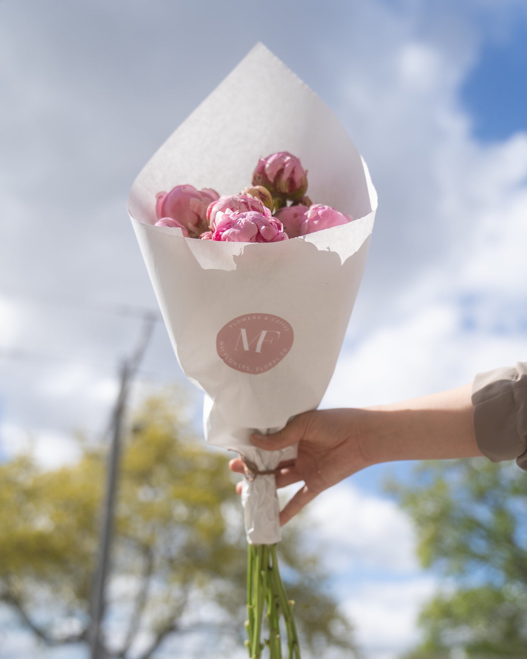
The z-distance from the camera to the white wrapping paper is 0.849m.
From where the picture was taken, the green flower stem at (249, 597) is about 0.941m away.
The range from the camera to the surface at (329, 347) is 0.913m.
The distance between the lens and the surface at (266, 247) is 0.834m.
